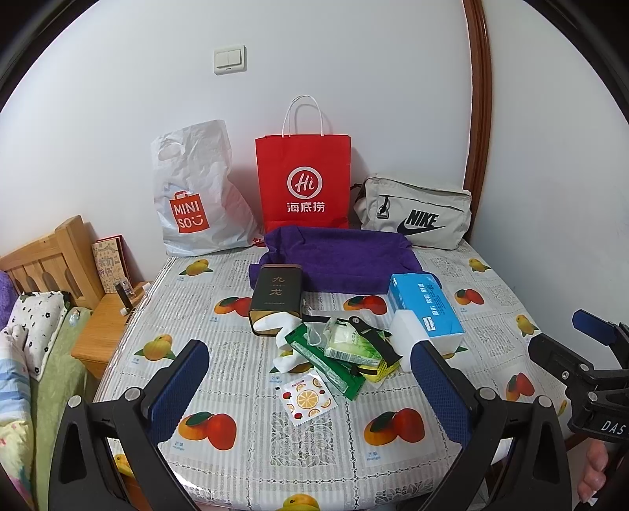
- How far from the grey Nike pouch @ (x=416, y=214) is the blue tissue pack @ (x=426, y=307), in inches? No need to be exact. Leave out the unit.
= 13
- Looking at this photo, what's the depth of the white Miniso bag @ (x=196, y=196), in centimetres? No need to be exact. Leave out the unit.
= 47
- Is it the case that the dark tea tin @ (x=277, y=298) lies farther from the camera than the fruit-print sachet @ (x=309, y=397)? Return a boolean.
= True
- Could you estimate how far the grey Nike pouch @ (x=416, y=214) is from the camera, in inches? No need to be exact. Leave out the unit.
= 23
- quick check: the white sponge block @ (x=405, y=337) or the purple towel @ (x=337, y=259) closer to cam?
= white sponge block
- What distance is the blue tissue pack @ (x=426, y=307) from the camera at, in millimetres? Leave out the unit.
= 357
